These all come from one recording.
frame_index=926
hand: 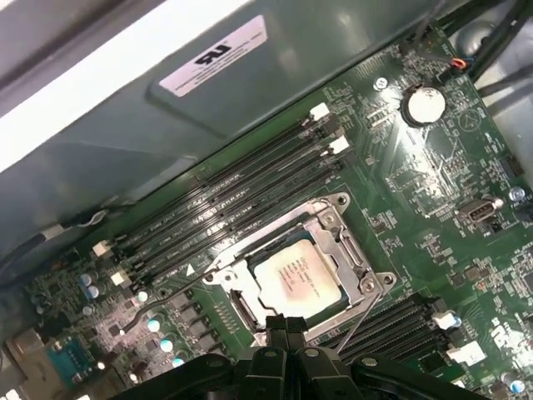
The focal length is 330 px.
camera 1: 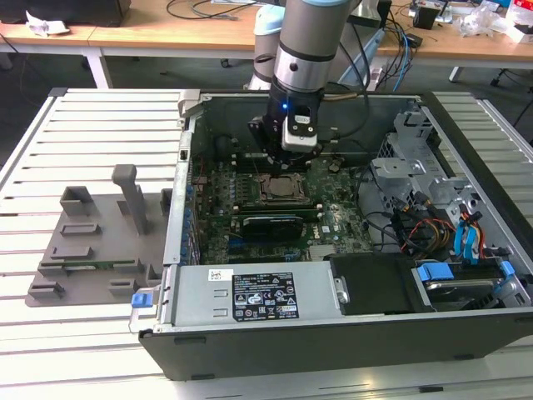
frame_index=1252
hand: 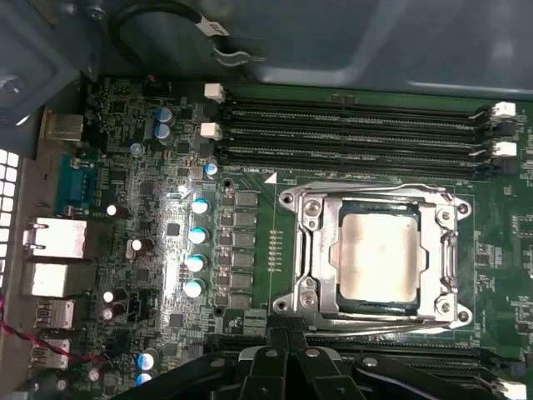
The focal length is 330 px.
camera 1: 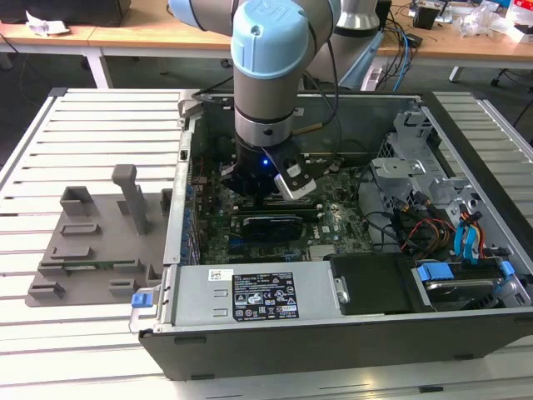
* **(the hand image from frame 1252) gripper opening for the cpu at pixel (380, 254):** 4.7 cm
